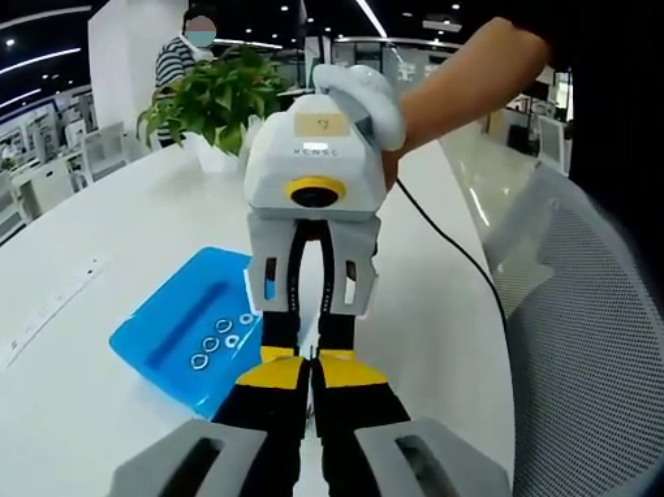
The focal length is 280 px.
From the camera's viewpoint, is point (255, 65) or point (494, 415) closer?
point (494, 415)

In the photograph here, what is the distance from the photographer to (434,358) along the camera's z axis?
242mm

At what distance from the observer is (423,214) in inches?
18.84

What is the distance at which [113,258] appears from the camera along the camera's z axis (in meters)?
0.36

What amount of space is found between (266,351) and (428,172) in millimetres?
653

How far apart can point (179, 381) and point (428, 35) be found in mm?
6730

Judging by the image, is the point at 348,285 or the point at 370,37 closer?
the point at 348,285

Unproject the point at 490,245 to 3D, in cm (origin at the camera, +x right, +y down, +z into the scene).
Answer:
(25.6, -0.2, 39.2)

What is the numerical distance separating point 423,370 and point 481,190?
3037mm

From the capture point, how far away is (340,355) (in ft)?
0.52

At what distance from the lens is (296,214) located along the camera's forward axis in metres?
0.16

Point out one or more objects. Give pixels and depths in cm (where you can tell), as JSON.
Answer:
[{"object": "container", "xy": [167, 336], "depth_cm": 24.5}, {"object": "mesh chair", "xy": [590, 349]}]

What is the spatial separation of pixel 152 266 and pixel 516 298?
0.54 metres

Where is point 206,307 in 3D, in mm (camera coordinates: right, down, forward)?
(-143, 70, 289)

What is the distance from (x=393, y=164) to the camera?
8.15 inches

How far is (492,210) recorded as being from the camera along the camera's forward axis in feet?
7.69

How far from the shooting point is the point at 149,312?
225 millimetres

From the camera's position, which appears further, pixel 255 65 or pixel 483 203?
pixel 483 203
